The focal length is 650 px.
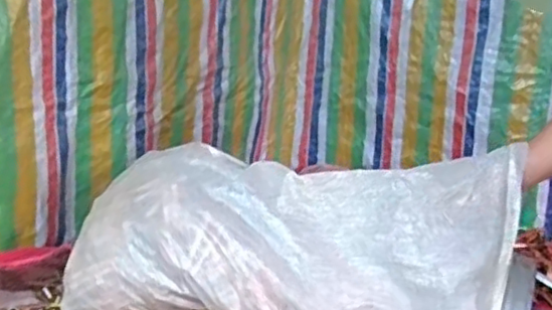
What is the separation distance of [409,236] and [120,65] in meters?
0.703

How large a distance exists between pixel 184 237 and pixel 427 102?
948 mm

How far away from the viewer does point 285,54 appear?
5.895ft

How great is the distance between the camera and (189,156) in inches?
39.07

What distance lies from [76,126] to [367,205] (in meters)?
0.628

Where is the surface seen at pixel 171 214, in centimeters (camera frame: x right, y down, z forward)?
(-14.5, 8.3, 90.5)

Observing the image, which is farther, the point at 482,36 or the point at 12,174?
the point at 482,36

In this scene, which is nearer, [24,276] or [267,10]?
[24,276]

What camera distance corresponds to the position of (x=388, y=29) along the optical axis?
1.641 m

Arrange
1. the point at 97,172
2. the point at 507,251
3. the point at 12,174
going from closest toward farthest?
the point at 507,251, the point at 12,174, the point at 97,172

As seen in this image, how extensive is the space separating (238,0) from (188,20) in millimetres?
192

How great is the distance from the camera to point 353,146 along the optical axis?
181.1 centimetres

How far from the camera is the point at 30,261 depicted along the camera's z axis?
114.5 centimetres

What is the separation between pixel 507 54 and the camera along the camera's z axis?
1529mm

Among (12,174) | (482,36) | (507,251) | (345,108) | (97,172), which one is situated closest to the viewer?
(507,251)

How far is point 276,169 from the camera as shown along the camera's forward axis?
967 mm

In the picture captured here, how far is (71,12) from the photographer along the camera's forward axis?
1188 millimetres

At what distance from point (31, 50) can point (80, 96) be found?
14.8cm

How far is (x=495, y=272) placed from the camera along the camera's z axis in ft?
2.847

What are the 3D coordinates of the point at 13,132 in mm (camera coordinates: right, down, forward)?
(-454, -39, 1134)

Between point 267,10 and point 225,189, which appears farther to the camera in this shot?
point 267,10

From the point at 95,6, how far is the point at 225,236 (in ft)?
1.922

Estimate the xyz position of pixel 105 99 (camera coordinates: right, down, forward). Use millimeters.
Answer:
(-340, -111, 1299)
